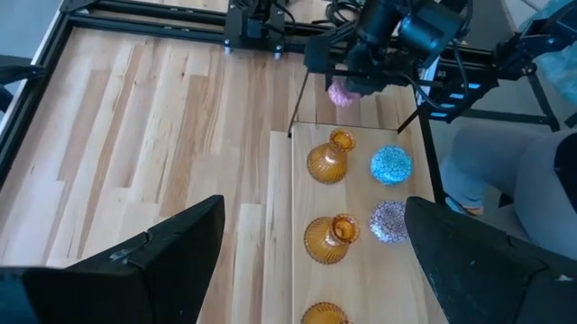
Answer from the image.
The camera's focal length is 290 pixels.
The point at [364, 159] or the point at [260, 301], farther from camera?
point at [364, 159]
please estimate depth for the point at [406, 19]
(in cm) Number only.
39.3
From where the camera stands, is the point at [400, 162] or the point at [228, 123] closer?
point at [400, 162]
What is the depth value of the point at [65, 75]? (in cm) Number only.
54.0
Estimate the camera's range to the point at [194, 22]. (in cm) Number only.
63.6
